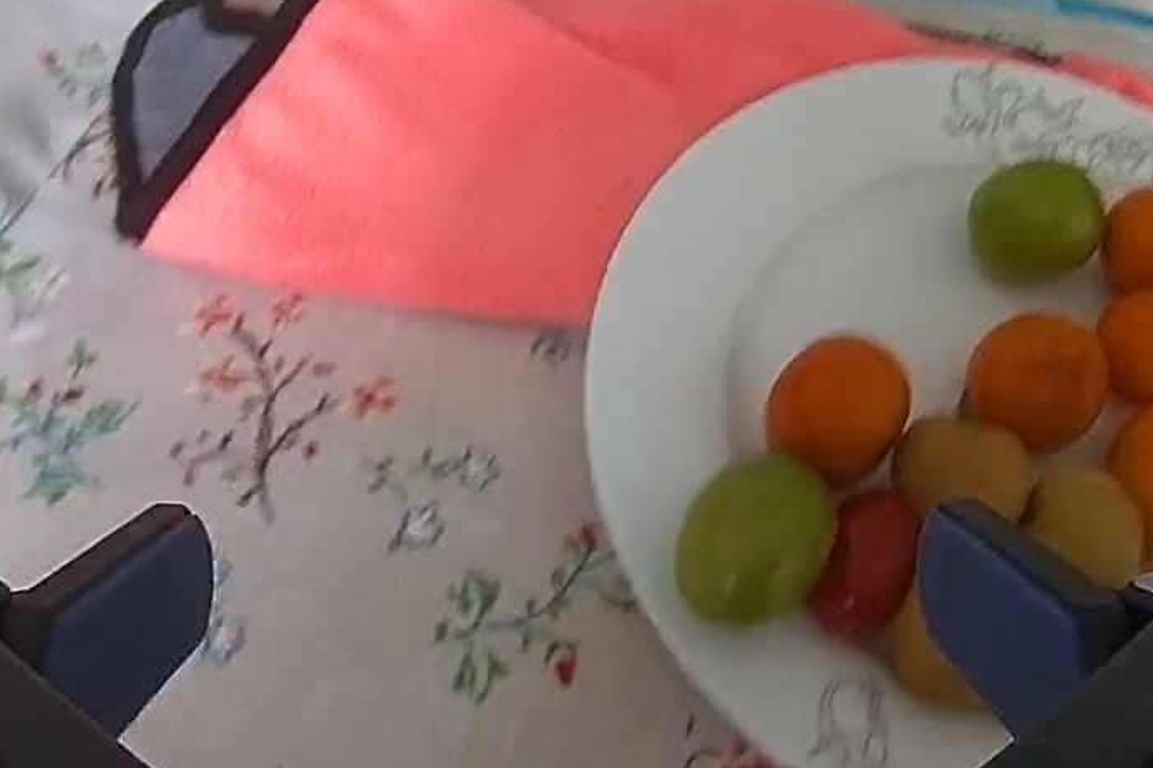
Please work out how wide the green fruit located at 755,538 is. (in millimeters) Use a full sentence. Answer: The estimated width of the green fruit located at 755,538 is 27 millimeters.
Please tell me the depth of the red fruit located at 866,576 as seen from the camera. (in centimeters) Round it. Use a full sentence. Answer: From where the picture was taken, the red fruit located at 866,576 is about 23 centimeters away.
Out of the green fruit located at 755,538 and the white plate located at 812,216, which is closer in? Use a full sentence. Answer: Measured from the camera, the closer of the green fruit located at 755,538 and the white plate located at 812,216 is the green fruit.
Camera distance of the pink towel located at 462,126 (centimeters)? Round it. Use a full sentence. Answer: The z-distance from the camera to the pink towel located at 462,126 is 30 centimeters.
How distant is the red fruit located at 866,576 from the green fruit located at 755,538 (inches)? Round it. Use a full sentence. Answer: Going straight from the green fruit located at 755,538 to the red fruit located at 866,576 covers 1 inch.
